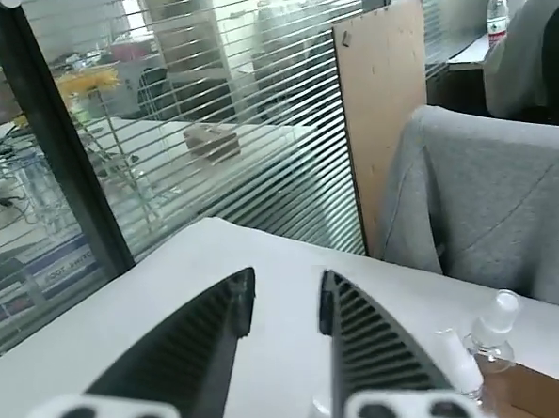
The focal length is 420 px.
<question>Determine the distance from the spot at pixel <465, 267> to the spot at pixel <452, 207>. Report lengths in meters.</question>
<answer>0.084 m</answer>
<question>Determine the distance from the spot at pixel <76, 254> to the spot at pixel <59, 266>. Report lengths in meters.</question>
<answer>0.032 m</answer>
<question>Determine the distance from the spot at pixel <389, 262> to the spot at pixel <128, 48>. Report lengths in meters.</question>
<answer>0.566 m</answer>
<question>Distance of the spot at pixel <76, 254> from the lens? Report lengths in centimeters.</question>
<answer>Maybe 72.6 cm.</answer>
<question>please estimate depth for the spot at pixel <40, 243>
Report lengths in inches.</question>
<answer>The depth is 27.0 in.</answer>
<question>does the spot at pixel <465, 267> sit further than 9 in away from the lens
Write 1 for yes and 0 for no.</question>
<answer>1</answer>
